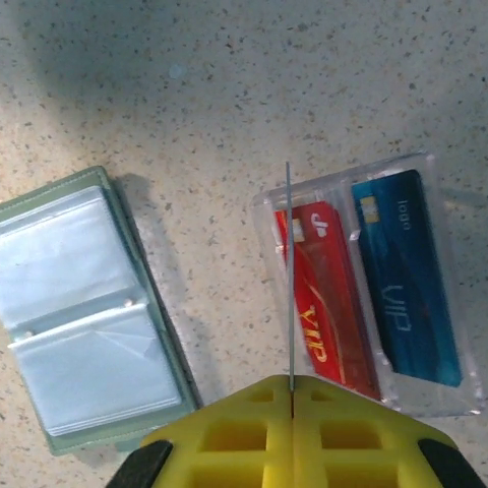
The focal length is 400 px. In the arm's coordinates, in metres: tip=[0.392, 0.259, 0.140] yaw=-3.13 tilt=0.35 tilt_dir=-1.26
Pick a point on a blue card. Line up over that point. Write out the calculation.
Blue card: at (398, 244)
Going straight down, the gripper lands at: (314, 298)
Error right in the picture ≈ 0.035 m
Error up in the picture ≈ 0.028 m
Picture right, in the arm's axes = (cos(yaw), sin(yaw)) = (cos(-3.13), sin(-3.13)) = (-1.000, -0.012)
Picture up, in the arm's axes = (-sin(yaw), cos(yaw)) = (0.012, -1.000)
Move = error right × picture right + error up × picture up = 0.035 × (-1.000, -0.012) + 0.028 × (0.012, -1.000) = (-0.035, -0.028) m
Goal = tip + move = (0.392, 0.259) + (-0.035, -0.028) = (0.357, 0.231) m
Distance to move = √((-0.035)² + (-0.028)²) = 0.045 m
Lined up before moving (within 0.02 m)? 0.045 ≥ 0.02, so no
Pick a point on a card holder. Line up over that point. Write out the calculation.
Card holder: at (97, 370)
Going straight down, the gripper lands at: (314, 298)
Error right in the picture ≈ -0.131 m
Error up in the picture ≈ -0.053 m
Picture right, in the arm's axes = (cos(yaw), sin(yaw)) = (cos(-3.13), sin(-3.13)) = (-1.000, -0.012)
Picture up, in the arm's axes = (-sin(yaw), cos(yaw)) = (0.012, -1.000)
Move = error right × picture right + error up × picture up = -0.131 × (-1.000, -0.012) + (-0.053) × (0.012, -1.000) = (0.130, 0.055) m
Goal = tip + move = (0.392, 0.259) + (0.130, 0.055) = (0.522, 0.314) m
Distance to move = √(0.130² + 0.055²) = 0.141 m
Lined up before moving (within 0.02 m)? 0.141 ≥ 0.02, so no
